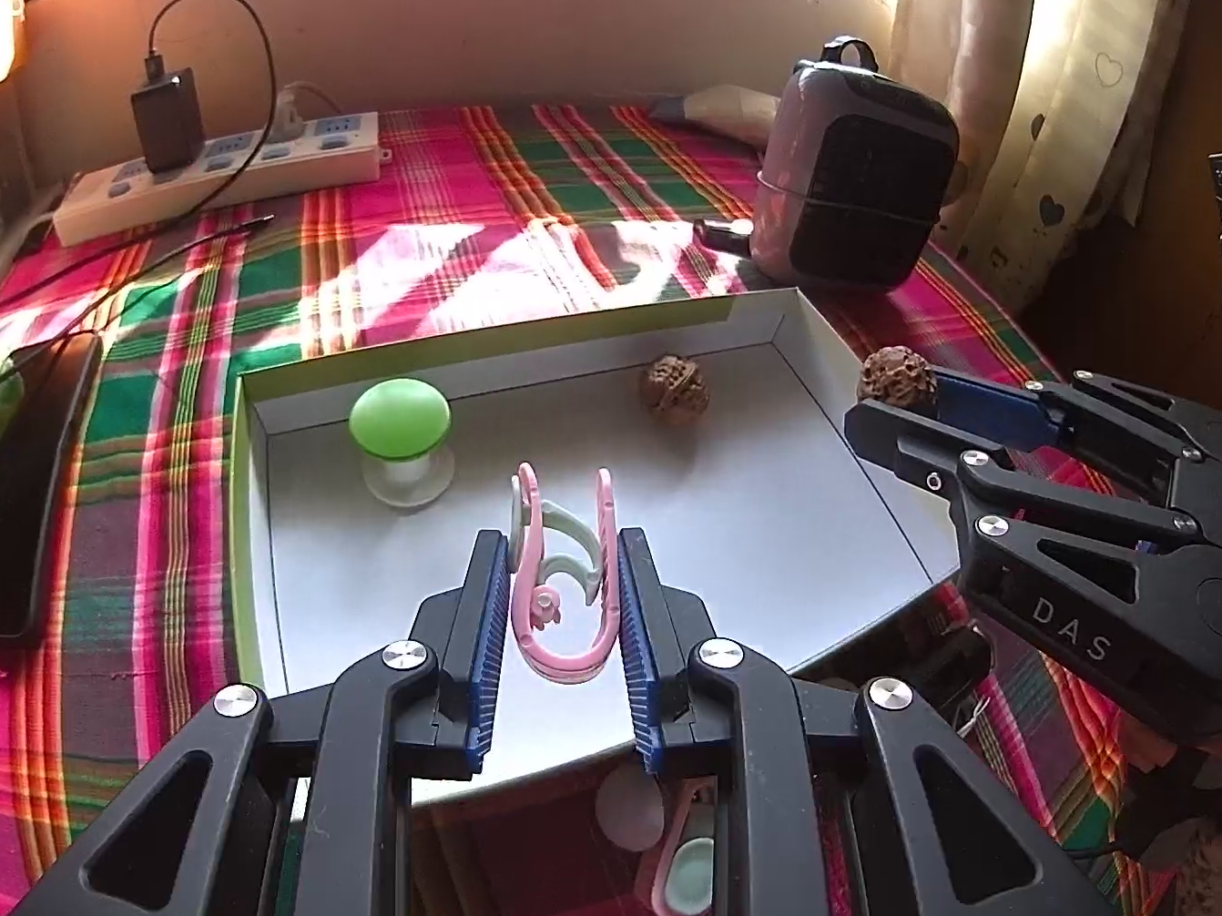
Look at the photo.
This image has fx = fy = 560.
[request] Hey, the place where the walnut at [676, 389] is: how would the green mushroom-shaped suction knob at [401, 437] have to move to get there, in the camera's left/right, up/down and forward/back? Report lengths in m. No need to be exact.
[reply] 0.09 to the right, 0.02 up and 0.04 forward
[request] camera-relative depth of the pink clip versus the shallow white box at [751, 505]: farther or closer?
[reply] closer
[request] Is the walnut wider than what fits between fingers that open to 0.04 m?
[reply] No
